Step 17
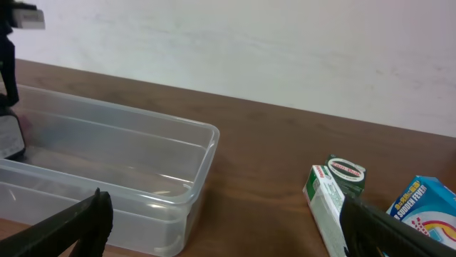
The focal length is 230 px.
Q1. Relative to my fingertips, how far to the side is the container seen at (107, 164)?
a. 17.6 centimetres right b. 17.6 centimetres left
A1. b

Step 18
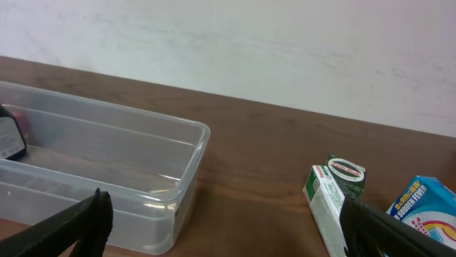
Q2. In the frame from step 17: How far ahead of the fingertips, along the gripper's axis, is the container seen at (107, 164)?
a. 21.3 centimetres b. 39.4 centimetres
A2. a

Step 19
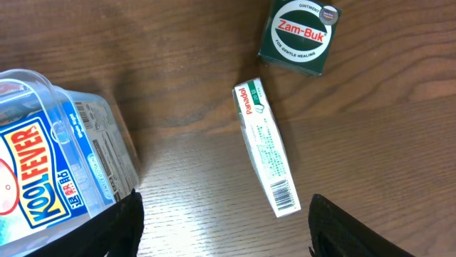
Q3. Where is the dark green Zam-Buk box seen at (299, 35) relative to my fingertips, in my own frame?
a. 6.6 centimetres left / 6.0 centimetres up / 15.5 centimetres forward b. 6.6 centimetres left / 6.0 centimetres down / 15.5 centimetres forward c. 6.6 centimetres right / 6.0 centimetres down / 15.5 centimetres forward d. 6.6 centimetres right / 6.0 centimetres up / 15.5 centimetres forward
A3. d

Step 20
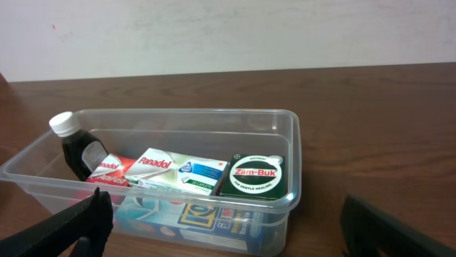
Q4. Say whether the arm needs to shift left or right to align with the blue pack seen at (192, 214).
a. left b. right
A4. a

